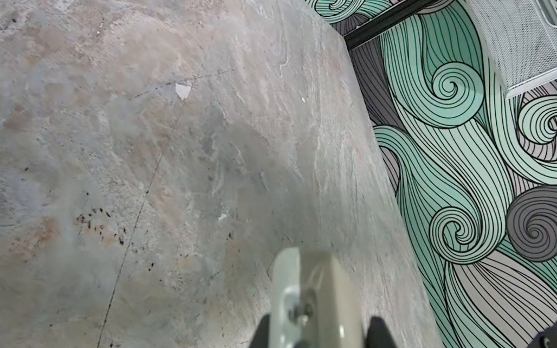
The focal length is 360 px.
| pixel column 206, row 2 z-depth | 42 centimeters |
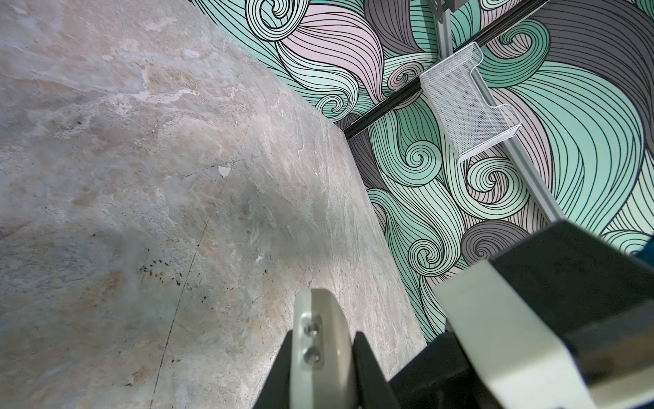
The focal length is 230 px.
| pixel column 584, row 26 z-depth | 58 centimeters |
